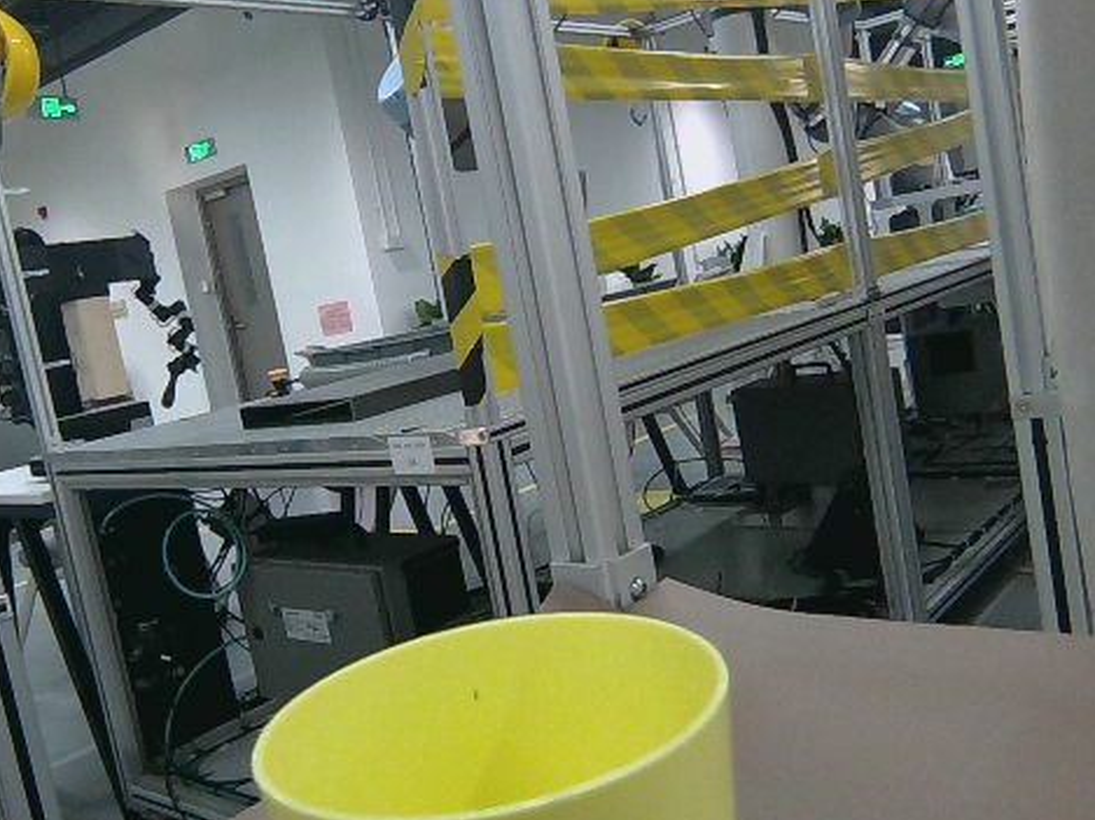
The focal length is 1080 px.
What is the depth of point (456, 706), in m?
0.195
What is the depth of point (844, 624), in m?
0.407
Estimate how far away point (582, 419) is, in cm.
44.3
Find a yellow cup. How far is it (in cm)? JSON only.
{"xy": [512, 783], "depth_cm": 19.3}
